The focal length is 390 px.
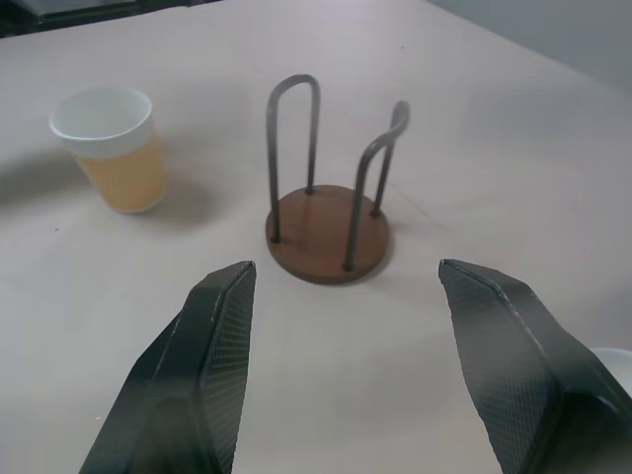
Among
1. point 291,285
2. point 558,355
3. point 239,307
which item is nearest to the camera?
point 558,355

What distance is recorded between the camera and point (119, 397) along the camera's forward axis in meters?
0.06

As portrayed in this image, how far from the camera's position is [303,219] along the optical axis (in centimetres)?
33.2

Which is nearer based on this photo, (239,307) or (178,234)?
(239,307)

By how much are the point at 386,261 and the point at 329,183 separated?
96 millimetres

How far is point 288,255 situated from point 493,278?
235 millimetres

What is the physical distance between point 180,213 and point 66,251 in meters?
0.09

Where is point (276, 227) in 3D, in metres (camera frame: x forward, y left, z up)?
(0.321, 0.028, 0.009)

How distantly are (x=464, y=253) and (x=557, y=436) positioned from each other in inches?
10.87

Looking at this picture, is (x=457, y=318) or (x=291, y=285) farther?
(x=291, y=285)

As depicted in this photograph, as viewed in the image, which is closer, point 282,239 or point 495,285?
point 495,285

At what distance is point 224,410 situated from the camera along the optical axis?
0.228 feet

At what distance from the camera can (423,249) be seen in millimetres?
322

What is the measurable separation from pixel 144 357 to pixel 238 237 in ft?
0.86

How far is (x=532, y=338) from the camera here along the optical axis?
0.213ft

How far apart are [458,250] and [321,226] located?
11.6cm

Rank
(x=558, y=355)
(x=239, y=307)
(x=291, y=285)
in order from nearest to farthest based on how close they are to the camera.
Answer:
(x=558, y=355), (x=239, y=307), (x=291, y=285)

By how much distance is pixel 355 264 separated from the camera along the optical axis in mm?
305

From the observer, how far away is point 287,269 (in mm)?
302

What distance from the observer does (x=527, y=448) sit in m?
0.07

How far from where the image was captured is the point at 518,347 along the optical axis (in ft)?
0.22

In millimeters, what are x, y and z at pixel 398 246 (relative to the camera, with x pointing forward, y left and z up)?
(322, -71, -7)

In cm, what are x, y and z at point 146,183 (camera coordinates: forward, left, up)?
(32.7, 13.9, 4.6)
